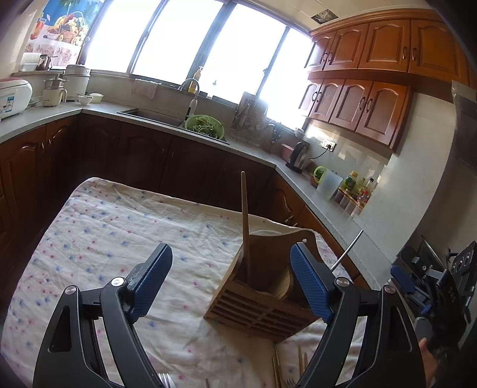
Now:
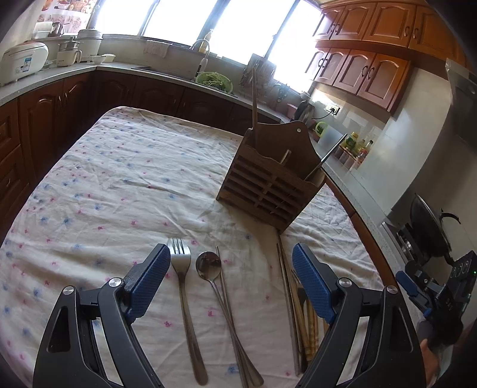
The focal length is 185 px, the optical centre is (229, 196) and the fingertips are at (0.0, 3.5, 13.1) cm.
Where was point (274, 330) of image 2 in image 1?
out of view
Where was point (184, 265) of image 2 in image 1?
out of view
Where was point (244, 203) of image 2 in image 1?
[235, 324]
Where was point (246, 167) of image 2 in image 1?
[237, 300]
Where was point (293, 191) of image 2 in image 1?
[293, 318]
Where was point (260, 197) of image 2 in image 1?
[254, 322]
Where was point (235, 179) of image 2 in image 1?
[224, 307]
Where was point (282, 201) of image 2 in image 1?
[280, 324]
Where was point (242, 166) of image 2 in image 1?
[232, 298]
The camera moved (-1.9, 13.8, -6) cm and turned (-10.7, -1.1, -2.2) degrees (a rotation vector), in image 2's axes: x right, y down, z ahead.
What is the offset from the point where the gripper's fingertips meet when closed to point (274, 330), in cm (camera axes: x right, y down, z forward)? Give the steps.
Same point in image 1: out of view, so can't triangulate
Depth by eye ≈ 18.4 cm
Right of the camera ≈ 5.7 cm
Down from the camera ≈ 17.1 cm
Offset = (right, down, depth) - fingertips = (5.7, 17.1, 18.4) - (0.0, 3.5, 13.1) = (5.7, 13.6, 5.3) cm
Would closing now pinch that exact spot? no
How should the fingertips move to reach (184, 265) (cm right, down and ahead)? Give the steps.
Same point in image 1: out of view, so can't triangulate
Depth by eye ≈ 20.1 cm
Right of the camera ≈ -5.3 cm
Down from the camera ≈ 8.2 cm
Offset = (right, down, depth) - fingertips = (-5.3, 8.2, 20.1) - (0.0, 3.5, 13.1) = (-5.3, 4.7, 7.0) cm
Would closing now pinch that exact spot? no
